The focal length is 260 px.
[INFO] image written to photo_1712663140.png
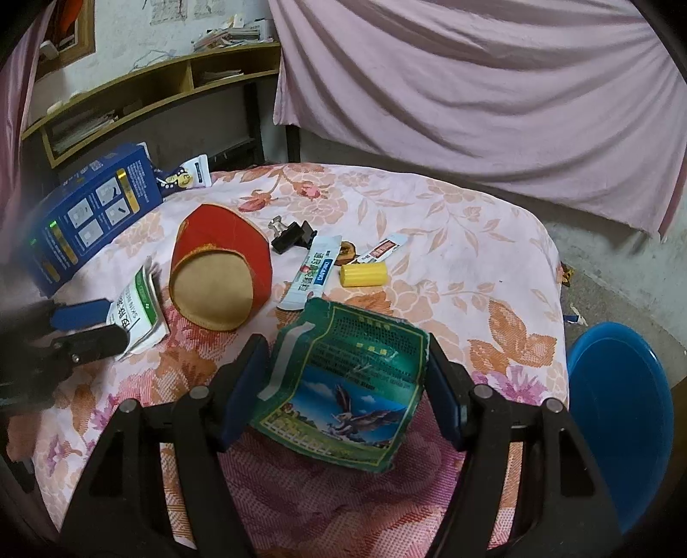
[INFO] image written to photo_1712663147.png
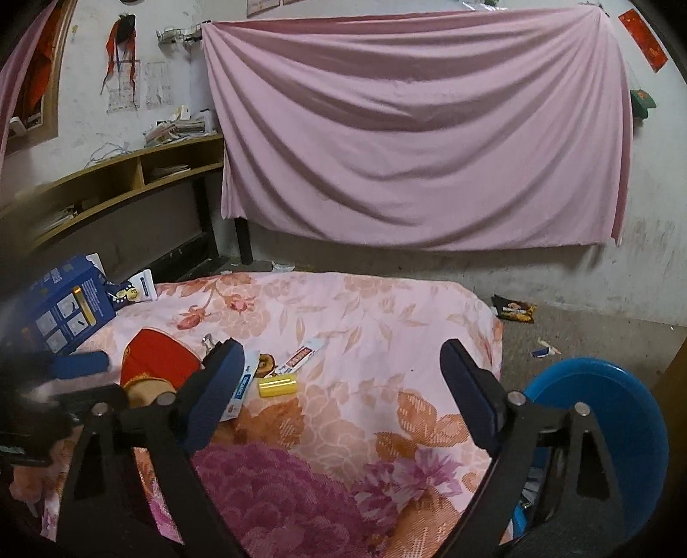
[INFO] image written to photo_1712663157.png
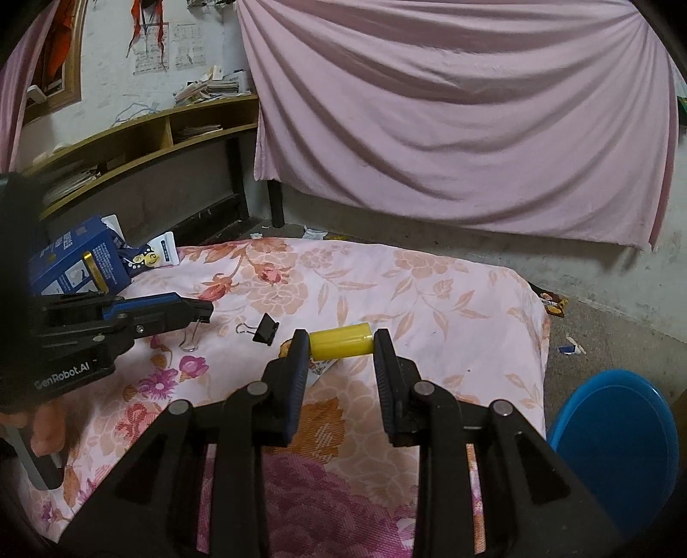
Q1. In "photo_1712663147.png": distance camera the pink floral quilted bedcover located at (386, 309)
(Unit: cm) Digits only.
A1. 26.5

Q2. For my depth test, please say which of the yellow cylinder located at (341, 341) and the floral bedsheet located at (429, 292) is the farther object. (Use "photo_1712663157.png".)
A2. floral bedsheet

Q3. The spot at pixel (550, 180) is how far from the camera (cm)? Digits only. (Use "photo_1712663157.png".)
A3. 63.9

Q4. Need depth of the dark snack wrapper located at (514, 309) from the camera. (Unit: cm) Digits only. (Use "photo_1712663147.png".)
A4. 98.1

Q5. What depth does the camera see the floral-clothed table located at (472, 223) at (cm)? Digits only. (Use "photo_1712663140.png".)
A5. 22.3

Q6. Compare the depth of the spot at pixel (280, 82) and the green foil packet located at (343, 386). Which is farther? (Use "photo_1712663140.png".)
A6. spot at pixel (280, 82)

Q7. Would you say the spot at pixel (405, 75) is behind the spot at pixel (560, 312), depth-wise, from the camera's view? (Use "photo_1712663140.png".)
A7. Yes.

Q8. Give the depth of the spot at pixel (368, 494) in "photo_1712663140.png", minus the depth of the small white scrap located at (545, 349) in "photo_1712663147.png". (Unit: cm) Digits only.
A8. -68.5

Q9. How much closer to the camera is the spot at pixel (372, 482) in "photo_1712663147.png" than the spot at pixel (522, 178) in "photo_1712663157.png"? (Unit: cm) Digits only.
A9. 58.4

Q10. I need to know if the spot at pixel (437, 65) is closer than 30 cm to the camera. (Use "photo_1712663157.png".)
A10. No.

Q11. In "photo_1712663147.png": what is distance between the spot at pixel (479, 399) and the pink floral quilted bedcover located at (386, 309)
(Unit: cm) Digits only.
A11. 19.6

